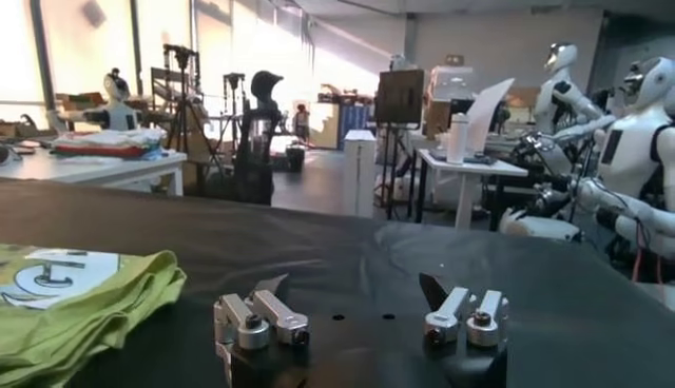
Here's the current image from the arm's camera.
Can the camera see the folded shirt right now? yes
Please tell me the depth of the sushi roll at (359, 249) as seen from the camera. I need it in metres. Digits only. not in frame
